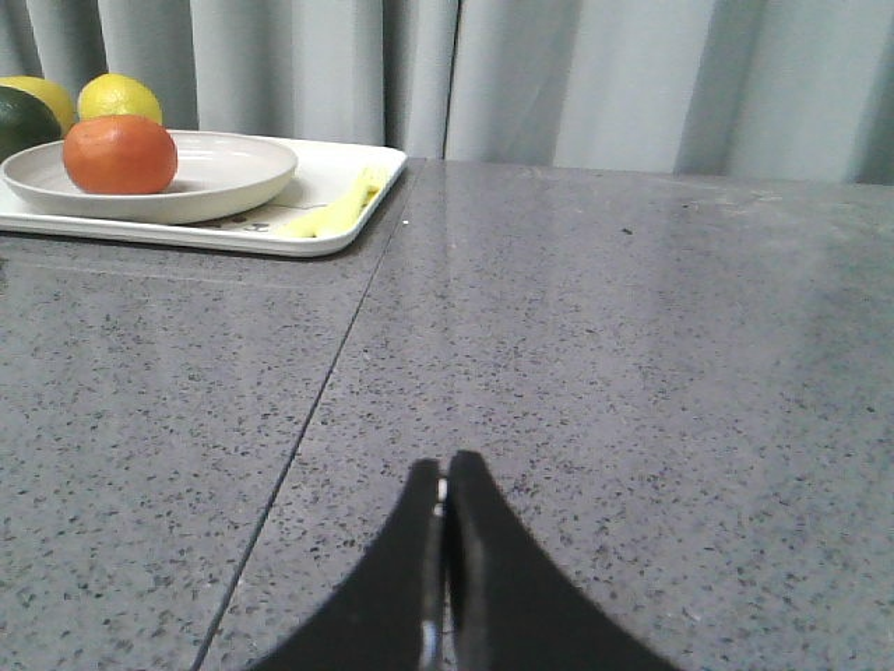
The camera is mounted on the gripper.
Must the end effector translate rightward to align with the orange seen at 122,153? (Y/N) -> N
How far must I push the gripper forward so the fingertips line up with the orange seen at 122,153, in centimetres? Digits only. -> 38.1
